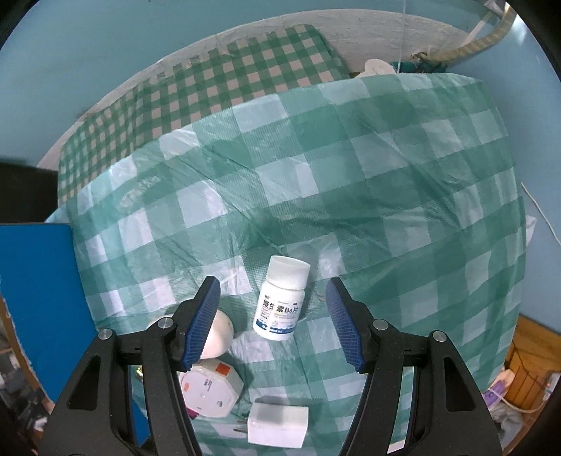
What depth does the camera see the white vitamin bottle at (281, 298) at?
119 mm

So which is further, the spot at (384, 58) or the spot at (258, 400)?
The spot at (384, 58)

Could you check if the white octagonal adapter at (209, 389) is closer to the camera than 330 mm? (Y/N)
Y

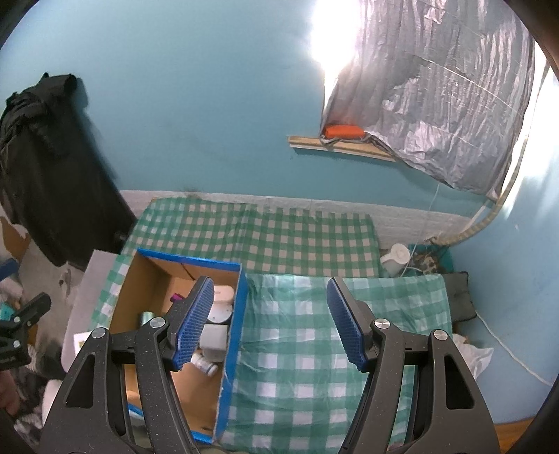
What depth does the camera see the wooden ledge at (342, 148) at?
696 mm

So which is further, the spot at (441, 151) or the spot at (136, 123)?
The spot at (136, 123)

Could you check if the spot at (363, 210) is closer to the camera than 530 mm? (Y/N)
N

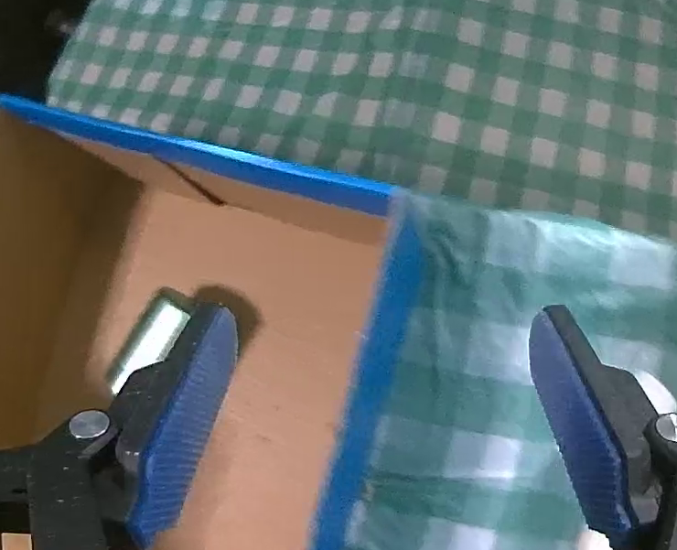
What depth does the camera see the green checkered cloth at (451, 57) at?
657 mm

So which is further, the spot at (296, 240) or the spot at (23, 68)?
The spot at (23, 68)

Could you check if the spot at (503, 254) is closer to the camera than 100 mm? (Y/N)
N

